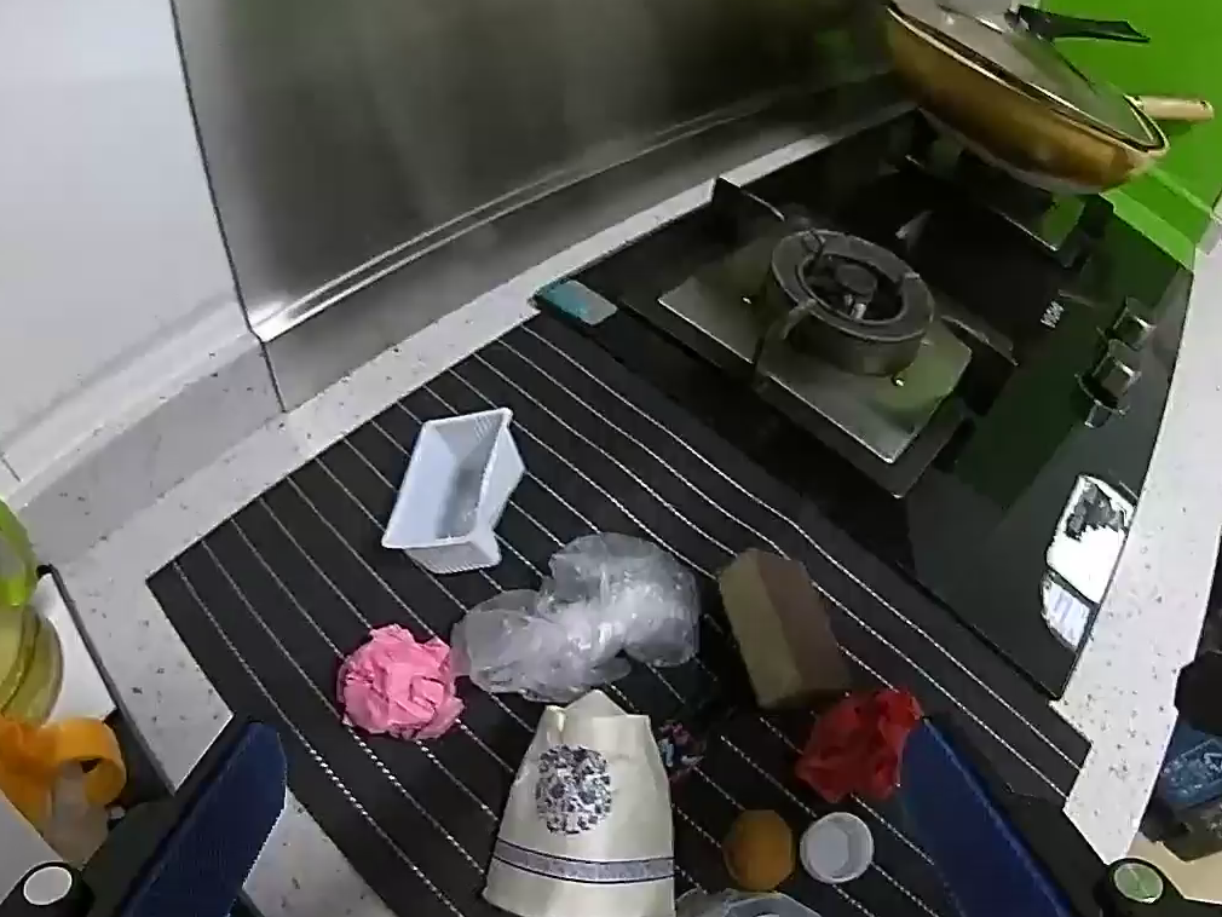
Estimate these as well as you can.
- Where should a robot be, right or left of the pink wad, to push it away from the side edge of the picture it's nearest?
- Left
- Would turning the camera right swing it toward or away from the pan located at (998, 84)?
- Toward
